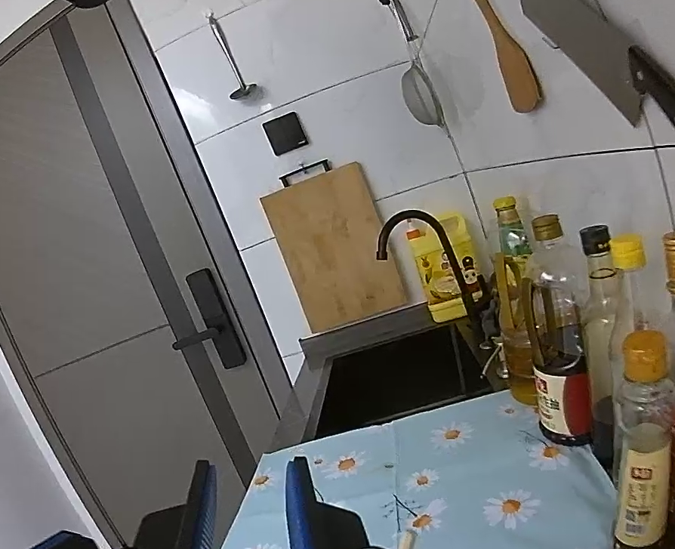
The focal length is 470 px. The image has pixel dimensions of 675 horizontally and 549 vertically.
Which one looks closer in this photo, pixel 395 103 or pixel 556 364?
pixel 556 364

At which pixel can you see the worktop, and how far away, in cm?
(501, 538), 37.6 cm

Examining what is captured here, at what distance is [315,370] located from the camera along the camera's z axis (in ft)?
3.472

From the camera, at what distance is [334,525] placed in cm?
8.8

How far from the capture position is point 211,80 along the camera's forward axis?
1.081 meters

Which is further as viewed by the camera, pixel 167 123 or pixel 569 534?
pixel 167 123

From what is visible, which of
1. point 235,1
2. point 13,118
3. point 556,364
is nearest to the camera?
point 556,364

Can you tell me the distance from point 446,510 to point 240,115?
0.980 meters

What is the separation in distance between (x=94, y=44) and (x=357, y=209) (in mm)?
874

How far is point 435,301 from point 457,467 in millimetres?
586

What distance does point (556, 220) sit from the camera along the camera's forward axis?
46.2 centimetres

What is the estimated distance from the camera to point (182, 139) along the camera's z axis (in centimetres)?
111.8

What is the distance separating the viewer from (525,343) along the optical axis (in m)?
0.574

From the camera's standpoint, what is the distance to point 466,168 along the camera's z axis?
103.8 centimetres

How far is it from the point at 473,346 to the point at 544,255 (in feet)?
1.407

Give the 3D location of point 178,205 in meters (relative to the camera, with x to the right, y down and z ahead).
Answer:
(-0.405, -0.191, 1.155)

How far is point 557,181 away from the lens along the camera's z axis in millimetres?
544

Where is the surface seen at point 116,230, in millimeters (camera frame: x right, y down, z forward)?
(-601, -139, 1181)
